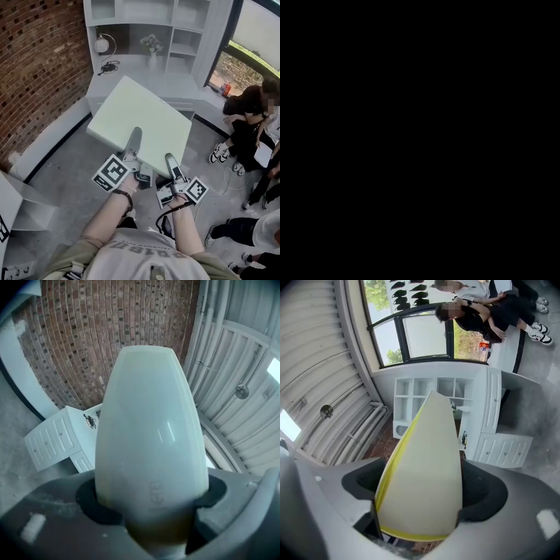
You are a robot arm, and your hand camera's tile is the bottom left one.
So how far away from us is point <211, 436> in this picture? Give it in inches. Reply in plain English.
It's roughly 53.6 in from the lens.
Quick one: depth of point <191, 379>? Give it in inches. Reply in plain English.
It's roughly 46.9 in from the lens.
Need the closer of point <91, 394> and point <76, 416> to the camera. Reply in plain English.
Closer: point <76, 416>
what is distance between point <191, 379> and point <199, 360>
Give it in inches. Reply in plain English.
I get 14.0 in.
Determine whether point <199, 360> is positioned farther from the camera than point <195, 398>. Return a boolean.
false
